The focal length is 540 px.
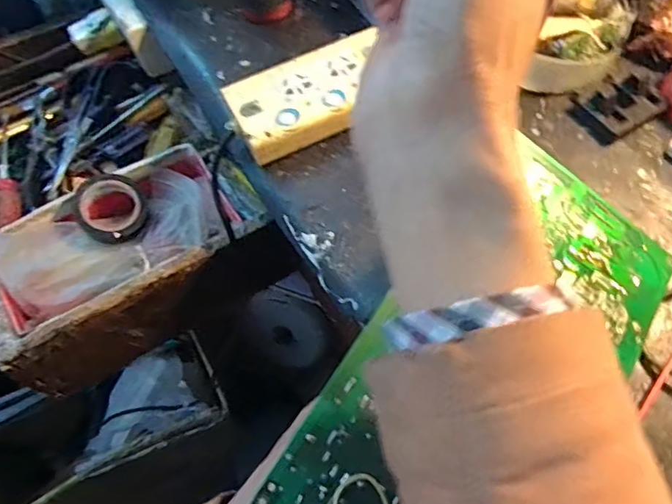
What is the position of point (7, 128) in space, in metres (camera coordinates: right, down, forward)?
(-0.351, -0.131, 0.620)

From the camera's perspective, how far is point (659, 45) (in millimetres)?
468

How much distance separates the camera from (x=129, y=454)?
79.8cm

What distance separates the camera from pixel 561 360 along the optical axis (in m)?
0.16

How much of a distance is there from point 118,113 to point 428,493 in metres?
0.56

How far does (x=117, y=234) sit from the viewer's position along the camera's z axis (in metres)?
0.52

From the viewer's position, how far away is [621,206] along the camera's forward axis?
0.41 metres

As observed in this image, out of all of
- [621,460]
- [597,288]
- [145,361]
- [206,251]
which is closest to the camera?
[621,460]

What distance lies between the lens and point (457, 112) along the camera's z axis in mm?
173

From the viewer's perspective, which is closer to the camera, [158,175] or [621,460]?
[621,460]

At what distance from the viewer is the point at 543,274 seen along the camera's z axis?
17.2 cm

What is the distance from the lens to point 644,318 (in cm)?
33.8

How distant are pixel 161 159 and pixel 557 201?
0.40 metres

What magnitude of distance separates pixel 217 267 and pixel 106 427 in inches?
24.49

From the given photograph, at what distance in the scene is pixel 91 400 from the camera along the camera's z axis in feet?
3.58

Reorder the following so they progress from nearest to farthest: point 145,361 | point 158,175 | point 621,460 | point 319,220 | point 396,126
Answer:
point 621,460 < point 396,126 < point 319,220 < point 158,175 < point 145,361

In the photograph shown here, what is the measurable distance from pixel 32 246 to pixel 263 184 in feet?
0.75

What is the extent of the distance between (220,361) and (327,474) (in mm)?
718

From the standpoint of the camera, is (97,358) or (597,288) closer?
(597,288)

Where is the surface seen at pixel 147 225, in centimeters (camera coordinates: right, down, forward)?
(-17.8, -2.5, 53.6)

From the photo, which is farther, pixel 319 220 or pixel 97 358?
pixel 97 358

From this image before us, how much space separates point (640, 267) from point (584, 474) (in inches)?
9.44

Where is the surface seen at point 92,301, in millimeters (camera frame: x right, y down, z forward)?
(-208, 44, 485)
